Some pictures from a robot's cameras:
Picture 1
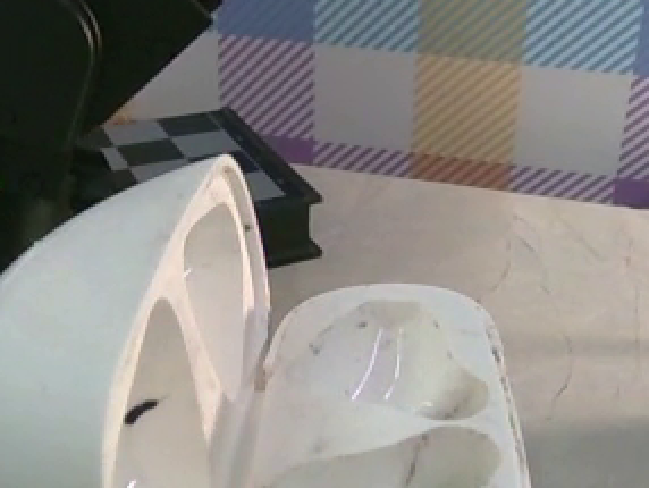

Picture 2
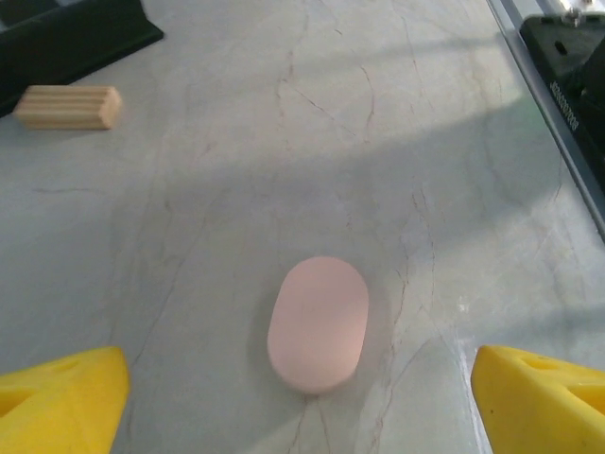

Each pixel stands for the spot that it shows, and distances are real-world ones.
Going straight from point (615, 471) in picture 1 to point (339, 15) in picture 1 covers 18.0 in.
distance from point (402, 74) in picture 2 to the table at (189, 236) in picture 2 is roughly 7.7 in
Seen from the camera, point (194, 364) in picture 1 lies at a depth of 2.7 in.
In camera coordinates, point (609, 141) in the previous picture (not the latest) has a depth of 28.2 in.
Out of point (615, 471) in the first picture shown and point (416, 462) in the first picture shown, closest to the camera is point (416, 462) in the first picture shown.
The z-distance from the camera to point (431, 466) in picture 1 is 2.6 in.
